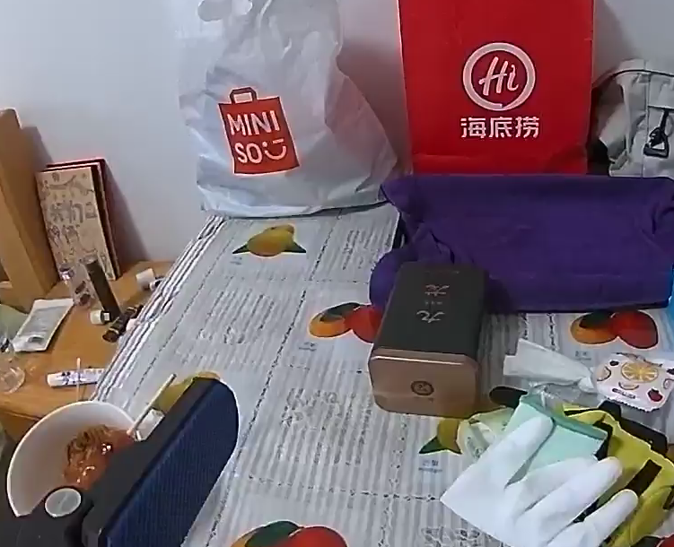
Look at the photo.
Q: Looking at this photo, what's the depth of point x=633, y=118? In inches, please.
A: 23.5 inches
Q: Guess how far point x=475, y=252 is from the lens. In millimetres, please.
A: 576 millimetres
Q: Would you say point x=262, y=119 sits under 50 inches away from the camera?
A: yes
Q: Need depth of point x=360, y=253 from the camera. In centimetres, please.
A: 61.6 centimetres
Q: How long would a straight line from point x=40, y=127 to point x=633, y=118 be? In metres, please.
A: 0.986 metres
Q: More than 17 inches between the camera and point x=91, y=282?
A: yes
